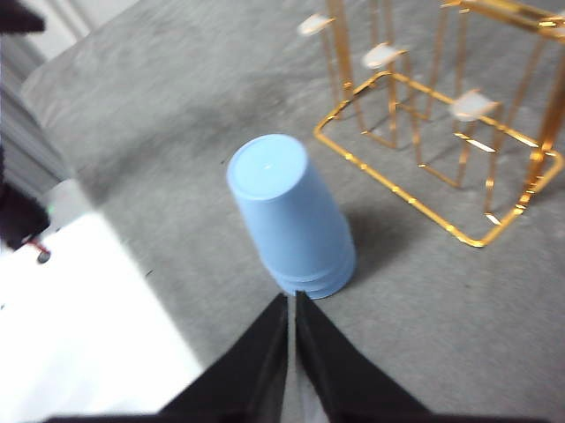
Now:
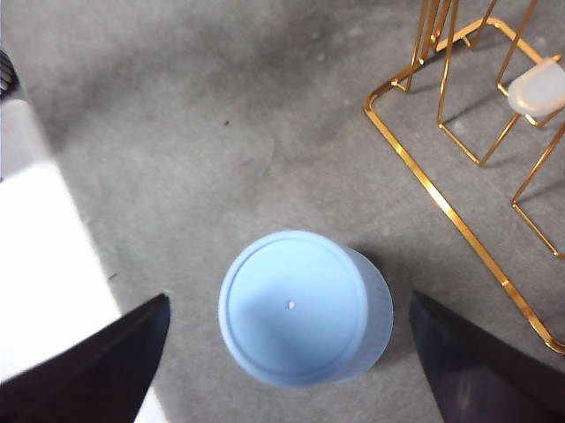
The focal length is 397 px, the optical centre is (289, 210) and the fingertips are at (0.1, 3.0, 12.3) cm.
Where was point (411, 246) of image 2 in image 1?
[361, 205]
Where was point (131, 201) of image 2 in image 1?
[159, 222]
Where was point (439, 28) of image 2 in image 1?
[350, 77]
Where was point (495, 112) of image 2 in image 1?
[398, 119]
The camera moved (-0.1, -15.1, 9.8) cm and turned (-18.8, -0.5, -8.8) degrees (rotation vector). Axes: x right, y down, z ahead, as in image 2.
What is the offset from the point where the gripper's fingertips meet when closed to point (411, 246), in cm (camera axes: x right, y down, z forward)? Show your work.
In image 1: (361, 205)
Lens distortion: small
With the camera's turn undone = (361, 205) rotated by (18.8, 0.5, 8.8) degrees = (379, 82)
Disparity in y = 82 − 246 = -164 px
Pixels from centre = 82 − 210 = -128 px
Depth = (focal length × move down − pixels from centre × move ahead) ÷ disparity = (397 × (-15.1) − (-128) × 9.8) ÷ (-164) = (-5994.7 − (-1254.4)) ÷ (-164) = -4740.3 ÷ (-164) = 28.9 cm
Right of the camera = (x − centre x) × depth ÷ focal length = (411 − 289) × 28.9 ÷ 397 = 8.9 cm
Down from the camera = (y − centre y) × depth ÷ focal length = (246 − 210) × 28.9 ÷ 397 = 2.6 cm
From the fingertips = (right, down, depth) − fingertips = (8.9, 2.6, 28.9) − (0.1, 3.0, 12.3) = (8.8, -0.4, 16.6) cm
Is that point where the fingertips would close? no
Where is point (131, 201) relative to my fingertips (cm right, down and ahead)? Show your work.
In image 1: (159, 222)
Lens distortion: small
With the camera's turn undone = (159, 222) rotated by (18.8, 0.5, 8.8) degrees = (166, 67)
Disparity in y = 67 − 201 = -134 px
Pixels from centre = 67 − 210 = -143 px
Depth = (focal length × move down − pixels from centre × move ahead) ÷ disparity = (397 × (-15.1) − (-143) × 9.8) ÷ (-134) = (-5994.7 − (-1401.4)) ÷ (-134) = -4593.3 ÷ (-134) = 34.3 cm
Right of the camera ≈ -13.5 cm
Down from the camera ≈ -0.8 cm
From the fingertips = (right, down, depth) − fingertips = (-13.5, -0.8, 34.3) − (0.1, 3.0, 12.3) = (-13.6, -3.8, 22.0) cm
Is that point where the fingertips would close? no
